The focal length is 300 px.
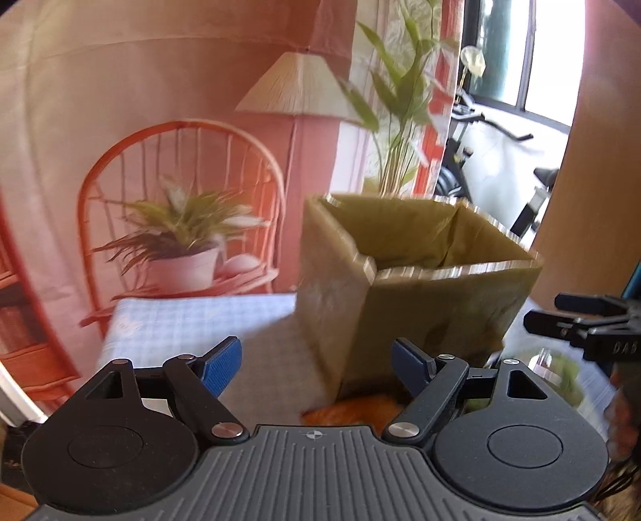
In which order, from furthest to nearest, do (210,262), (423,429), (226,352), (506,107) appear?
1. (506,107)
2. (210,262)
3. (226,352)
4. (423,429)

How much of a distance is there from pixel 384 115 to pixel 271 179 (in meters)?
0.286

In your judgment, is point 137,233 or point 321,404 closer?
point 321,404

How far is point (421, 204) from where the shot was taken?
0.431 m

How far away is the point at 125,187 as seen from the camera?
393 millimetres

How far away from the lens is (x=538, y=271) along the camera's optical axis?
0.310 meters

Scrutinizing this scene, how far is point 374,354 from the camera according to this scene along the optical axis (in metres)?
0.292

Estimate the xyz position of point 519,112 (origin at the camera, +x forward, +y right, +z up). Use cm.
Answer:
(111.3, 105.4, 80.9)

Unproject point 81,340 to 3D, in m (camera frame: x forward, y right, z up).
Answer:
(0.462, -0.468, -0.141)

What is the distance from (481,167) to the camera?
1.338 m

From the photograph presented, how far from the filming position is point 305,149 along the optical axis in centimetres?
53.3

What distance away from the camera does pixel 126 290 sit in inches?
19.04

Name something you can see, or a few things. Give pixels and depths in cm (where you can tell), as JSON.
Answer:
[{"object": "orange snack", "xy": [353, 409]}, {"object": "box", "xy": [417, 288], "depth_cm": 25.2}, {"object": "checked cloth", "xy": [188, 325], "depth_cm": 44.3}]

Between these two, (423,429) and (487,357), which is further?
(487,357)

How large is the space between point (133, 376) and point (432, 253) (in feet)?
1.575

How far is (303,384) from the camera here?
1.234 feet

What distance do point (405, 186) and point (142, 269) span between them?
626 millimetres

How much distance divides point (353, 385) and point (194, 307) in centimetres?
30.4
